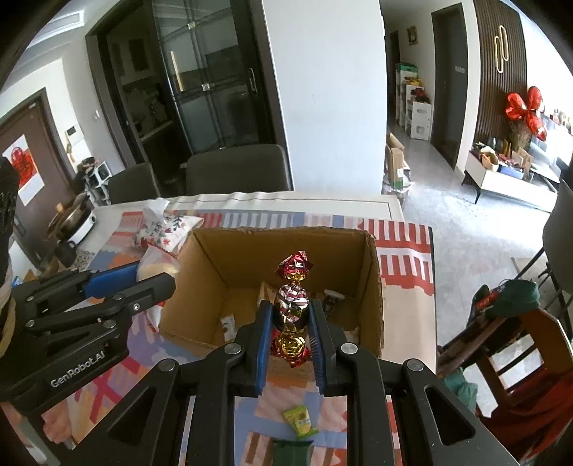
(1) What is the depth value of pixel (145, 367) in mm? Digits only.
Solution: 288
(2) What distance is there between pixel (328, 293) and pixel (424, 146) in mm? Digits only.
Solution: 3148
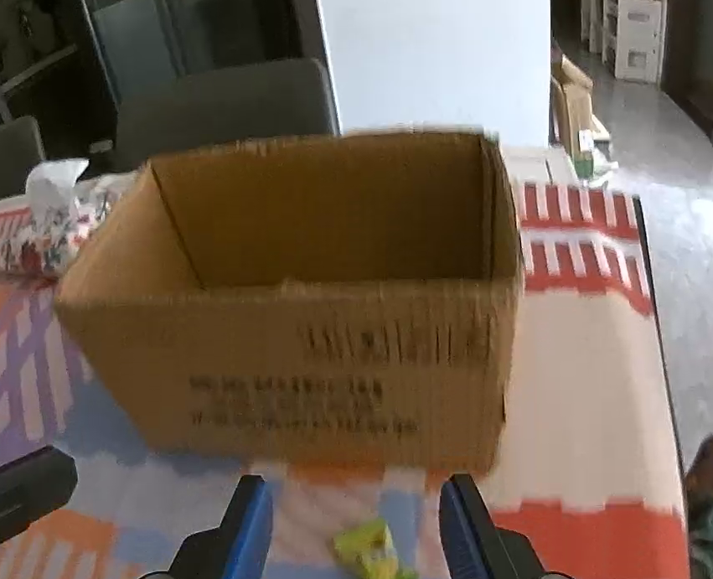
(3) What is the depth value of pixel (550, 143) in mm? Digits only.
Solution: 1419
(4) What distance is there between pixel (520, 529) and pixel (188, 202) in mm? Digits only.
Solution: 304
